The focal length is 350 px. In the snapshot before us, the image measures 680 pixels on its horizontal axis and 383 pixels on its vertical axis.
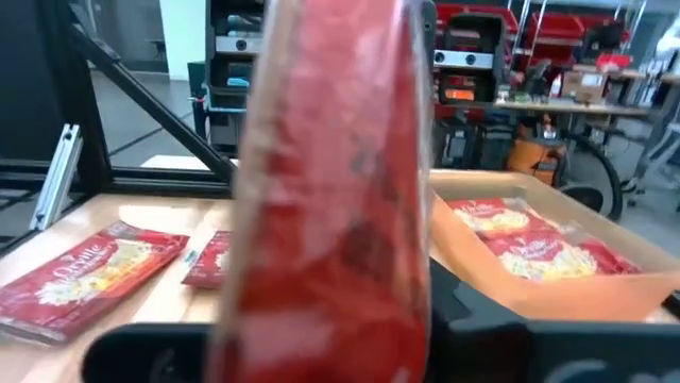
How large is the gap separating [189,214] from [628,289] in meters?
0.511

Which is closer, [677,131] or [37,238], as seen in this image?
[37,238]

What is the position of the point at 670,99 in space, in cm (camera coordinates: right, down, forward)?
(252.3, -71.6, 259.8)

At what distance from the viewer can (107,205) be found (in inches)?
19.33

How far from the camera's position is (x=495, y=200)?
0.516 metres

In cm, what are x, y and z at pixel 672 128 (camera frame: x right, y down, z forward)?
(242.8, -47.6, 249.1)

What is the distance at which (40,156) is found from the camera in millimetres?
521

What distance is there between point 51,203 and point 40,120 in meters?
0.137

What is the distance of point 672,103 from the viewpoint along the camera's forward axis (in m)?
2.569

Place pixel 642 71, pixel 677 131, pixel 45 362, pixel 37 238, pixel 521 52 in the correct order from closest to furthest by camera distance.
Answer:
pixel 45 362, pixel 37 238, pixel 677 131, pixel 642 71, pixel 521 52

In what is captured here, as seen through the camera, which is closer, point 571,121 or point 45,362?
point 45,362

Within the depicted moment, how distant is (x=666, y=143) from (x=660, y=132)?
131 millimetres

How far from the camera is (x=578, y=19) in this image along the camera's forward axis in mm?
3692

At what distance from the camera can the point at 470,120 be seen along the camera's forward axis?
2.908m

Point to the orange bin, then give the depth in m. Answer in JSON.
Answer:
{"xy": [499, 279], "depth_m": 0.305}

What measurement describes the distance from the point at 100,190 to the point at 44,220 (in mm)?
98

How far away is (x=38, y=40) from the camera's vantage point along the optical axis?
42.6cm

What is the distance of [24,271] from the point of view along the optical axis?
0.351 metres
